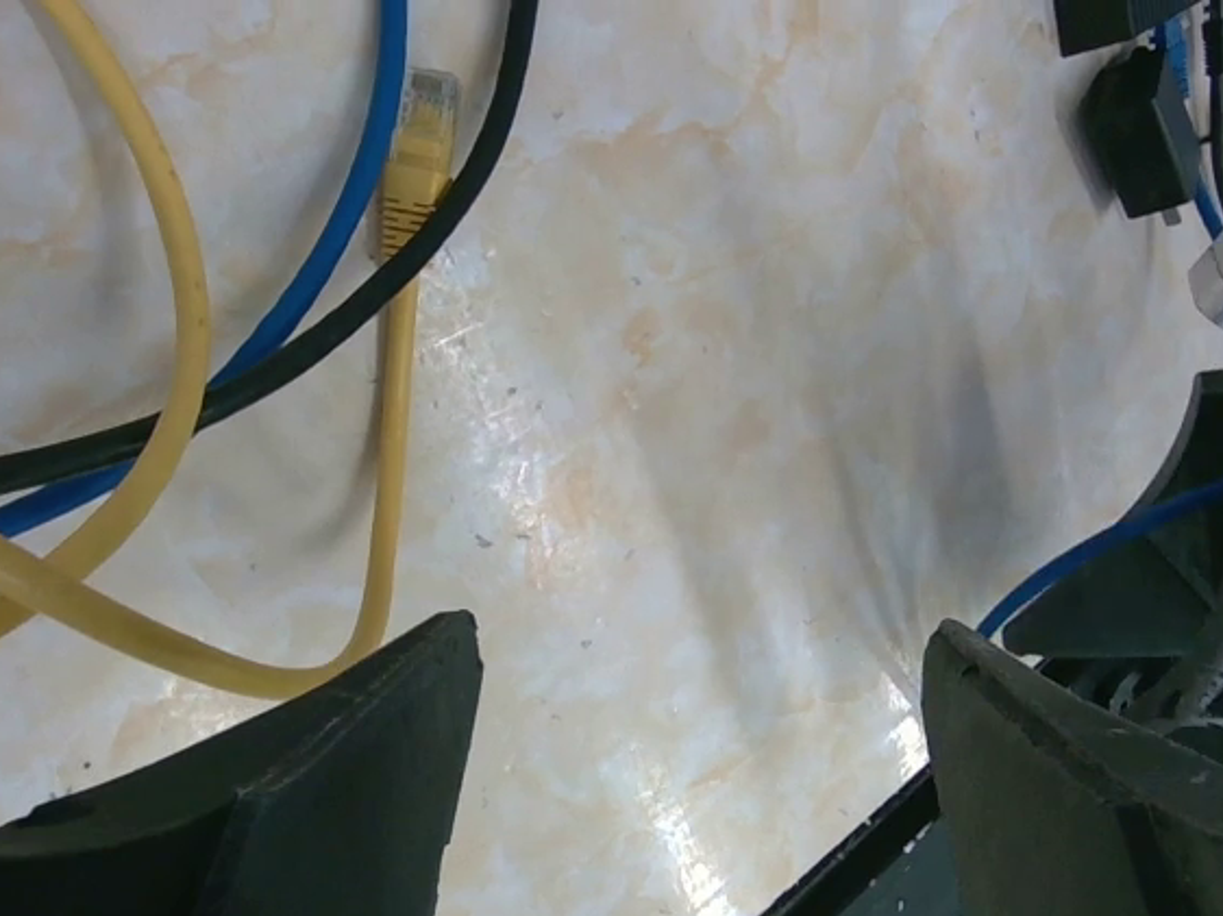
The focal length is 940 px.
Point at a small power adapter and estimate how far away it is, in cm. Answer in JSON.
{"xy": [1134, 118], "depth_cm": 34.6}
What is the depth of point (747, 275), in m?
0.284
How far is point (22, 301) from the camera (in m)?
0.183
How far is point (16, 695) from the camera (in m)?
0.194
